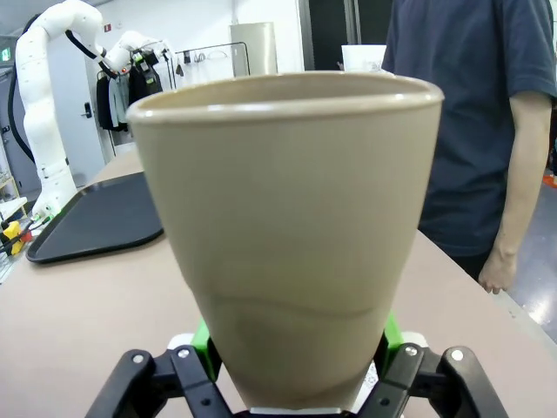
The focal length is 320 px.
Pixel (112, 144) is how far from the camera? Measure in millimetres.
About 3926 millimetres.
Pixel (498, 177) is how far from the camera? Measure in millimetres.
About 453 millimetres.
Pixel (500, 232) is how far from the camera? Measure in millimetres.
About 469 millimetres.
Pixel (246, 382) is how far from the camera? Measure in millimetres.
About 102 millimetres.
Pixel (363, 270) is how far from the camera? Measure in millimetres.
About 67 millimetres.
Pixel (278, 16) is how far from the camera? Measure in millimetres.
About 3734 millimetres.
